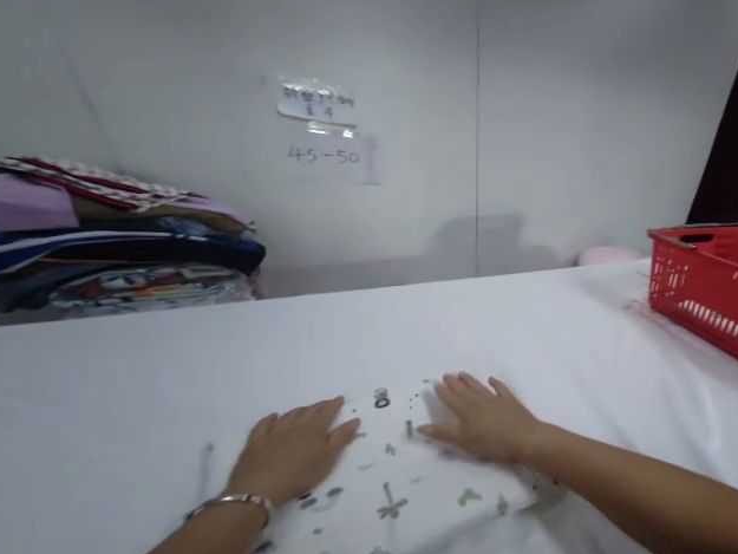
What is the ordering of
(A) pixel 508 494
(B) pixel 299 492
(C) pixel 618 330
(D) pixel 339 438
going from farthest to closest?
(C) pixel 618 330 → (D) pixel 339 438 → (B) pixel 299 492 → (A) pixel 508 494

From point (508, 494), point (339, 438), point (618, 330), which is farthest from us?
point (618, 330)

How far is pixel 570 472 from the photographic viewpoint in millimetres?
283

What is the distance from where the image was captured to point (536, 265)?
1.698 meters

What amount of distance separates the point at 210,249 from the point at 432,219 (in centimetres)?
71.4

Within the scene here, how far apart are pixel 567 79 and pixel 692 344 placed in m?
1.415

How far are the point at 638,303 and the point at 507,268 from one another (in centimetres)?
102.1

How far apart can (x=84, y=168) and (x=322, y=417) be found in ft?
3.206

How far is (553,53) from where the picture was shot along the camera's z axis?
1.229 metres

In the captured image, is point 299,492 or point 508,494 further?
point 299,492

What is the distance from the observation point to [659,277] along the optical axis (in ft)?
2.080

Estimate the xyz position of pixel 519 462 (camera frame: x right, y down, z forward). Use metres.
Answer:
(0.147, 0.257, 0.348)

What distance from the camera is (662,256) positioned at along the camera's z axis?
61.5 centimetres

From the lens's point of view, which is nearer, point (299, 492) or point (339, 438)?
point (299, 492)

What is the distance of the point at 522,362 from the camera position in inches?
21.58

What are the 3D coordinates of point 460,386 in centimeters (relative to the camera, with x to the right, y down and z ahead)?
(11.1, 18.7, 46.3)

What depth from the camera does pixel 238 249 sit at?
1.103 metres

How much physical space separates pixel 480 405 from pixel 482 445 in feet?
0.215

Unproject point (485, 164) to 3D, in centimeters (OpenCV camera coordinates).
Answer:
(43.8, -59.6, 141.2)

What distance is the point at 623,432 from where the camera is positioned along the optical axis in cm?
38.5

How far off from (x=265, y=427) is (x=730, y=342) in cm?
74.0

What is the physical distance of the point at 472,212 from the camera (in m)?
1.499
